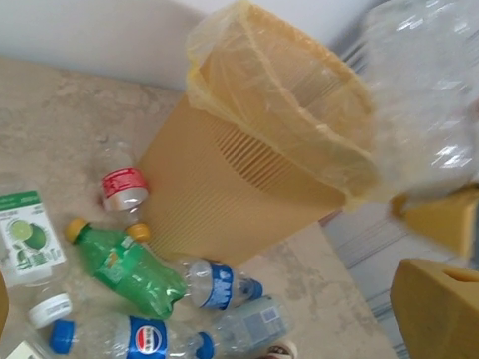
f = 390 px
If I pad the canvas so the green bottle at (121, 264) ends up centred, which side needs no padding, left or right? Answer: Right
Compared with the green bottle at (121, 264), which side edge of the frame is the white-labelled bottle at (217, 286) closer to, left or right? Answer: Right
